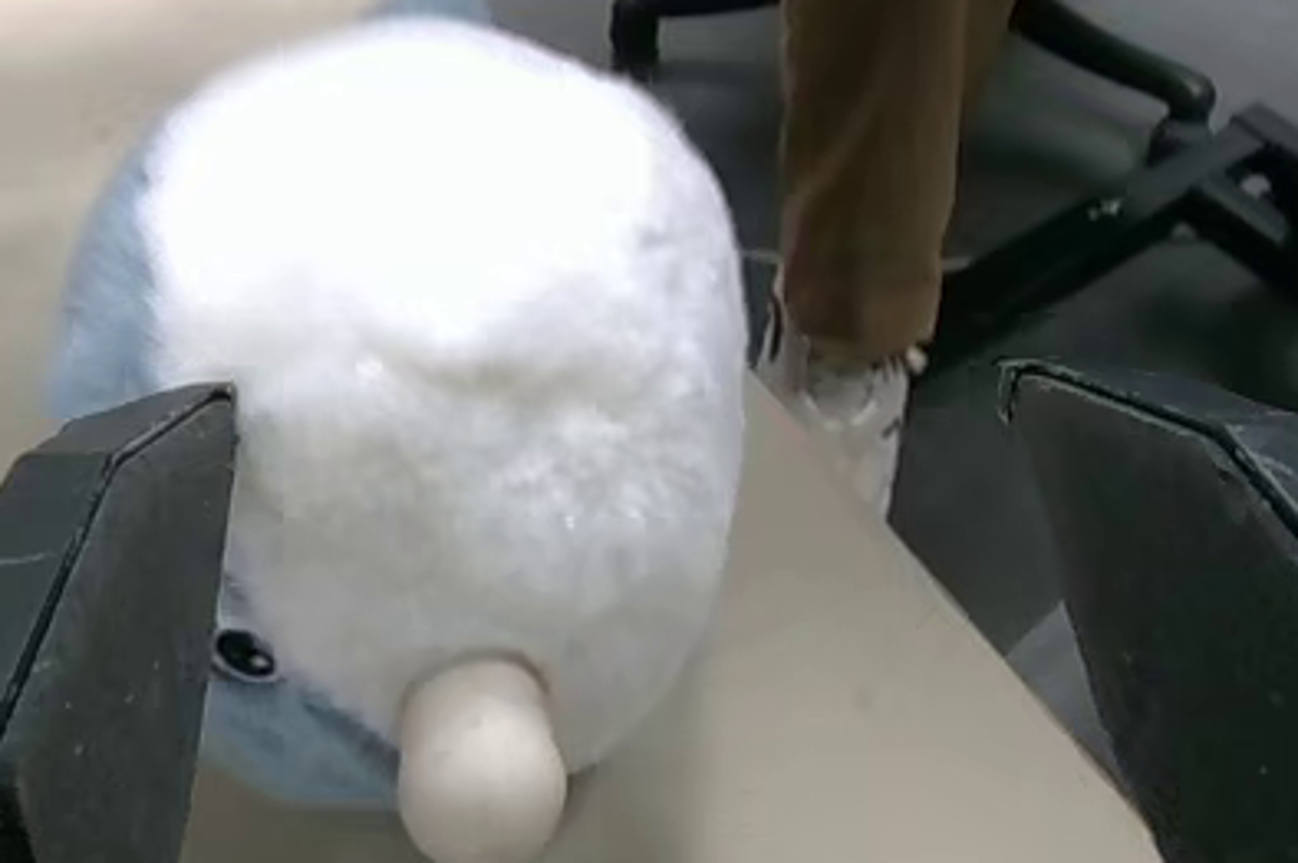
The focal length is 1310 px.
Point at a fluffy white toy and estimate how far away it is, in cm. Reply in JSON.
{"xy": [433, 393], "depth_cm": 11.3}
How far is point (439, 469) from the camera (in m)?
0.114
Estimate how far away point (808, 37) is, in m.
0.880
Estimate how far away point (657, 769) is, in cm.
16.4
